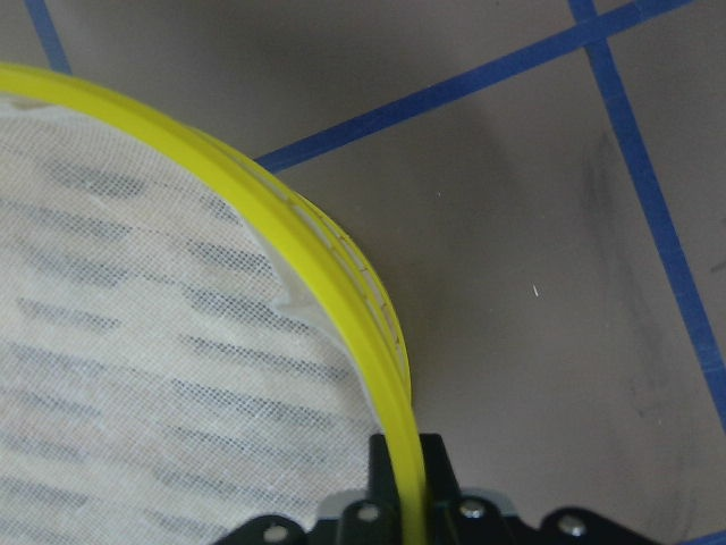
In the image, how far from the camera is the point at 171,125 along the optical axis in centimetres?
11.2

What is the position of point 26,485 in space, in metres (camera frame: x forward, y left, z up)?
(0.169, 0.112, -0.070)

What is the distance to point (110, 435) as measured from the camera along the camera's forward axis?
0.542 ft

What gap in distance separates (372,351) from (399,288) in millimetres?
133

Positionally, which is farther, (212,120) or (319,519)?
(212,120)

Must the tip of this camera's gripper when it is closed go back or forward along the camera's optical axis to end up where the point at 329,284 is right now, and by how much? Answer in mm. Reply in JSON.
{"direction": "back", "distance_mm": 48}

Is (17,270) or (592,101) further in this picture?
(592,101)

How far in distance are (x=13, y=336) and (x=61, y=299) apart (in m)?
0.02

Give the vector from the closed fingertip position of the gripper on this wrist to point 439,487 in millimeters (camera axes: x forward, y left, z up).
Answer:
(-34, -6, 8)

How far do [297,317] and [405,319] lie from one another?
0.344 ft

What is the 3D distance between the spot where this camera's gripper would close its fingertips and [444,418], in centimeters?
9.4

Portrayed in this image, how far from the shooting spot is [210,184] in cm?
10.6

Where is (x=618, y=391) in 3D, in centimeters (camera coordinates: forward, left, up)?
(24.0, -11.4, -5.6)

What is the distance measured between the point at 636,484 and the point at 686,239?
11.4 centimetres

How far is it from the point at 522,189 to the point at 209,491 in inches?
7.00

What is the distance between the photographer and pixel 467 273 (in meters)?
0.24

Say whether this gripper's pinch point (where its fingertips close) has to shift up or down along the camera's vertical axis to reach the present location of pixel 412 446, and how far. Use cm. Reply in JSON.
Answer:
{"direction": "up", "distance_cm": 1.9}

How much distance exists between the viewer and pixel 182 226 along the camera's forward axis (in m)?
0.15

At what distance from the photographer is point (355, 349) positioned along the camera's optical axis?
116 mm

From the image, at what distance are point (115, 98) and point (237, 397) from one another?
0.09 meters

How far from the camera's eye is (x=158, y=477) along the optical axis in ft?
0.55

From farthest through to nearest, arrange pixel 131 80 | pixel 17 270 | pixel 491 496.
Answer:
1. pixel 131 80
2. pixel 17 270
3. pixel 491 496

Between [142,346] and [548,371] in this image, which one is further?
[548,371]

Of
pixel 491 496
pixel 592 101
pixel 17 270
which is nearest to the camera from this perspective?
pixel 491 496

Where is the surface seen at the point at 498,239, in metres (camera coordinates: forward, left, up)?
(0.243, -0.060, 0.014)

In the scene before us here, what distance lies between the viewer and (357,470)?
15.6cm

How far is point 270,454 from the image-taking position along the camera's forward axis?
16.0cm
